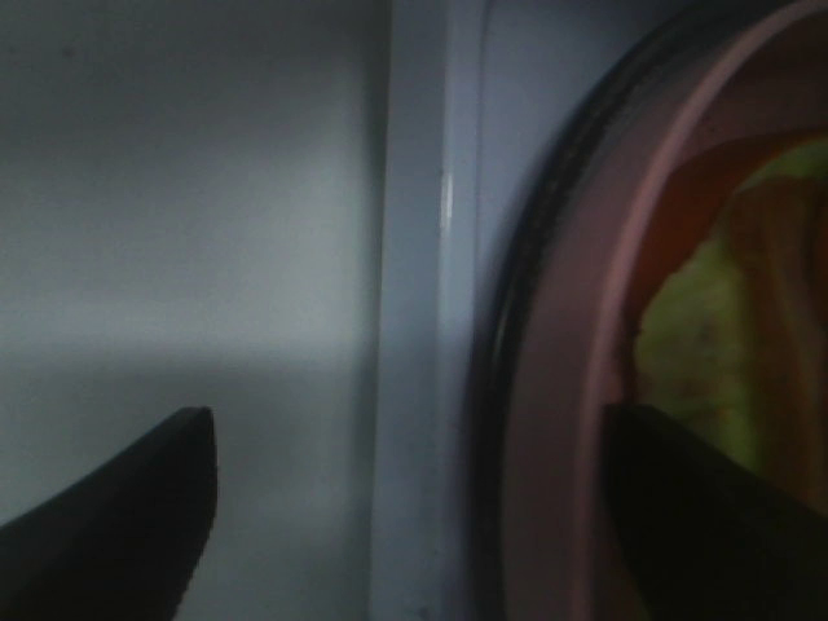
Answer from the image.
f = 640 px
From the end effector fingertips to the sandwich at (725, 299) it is 6.8 cm.
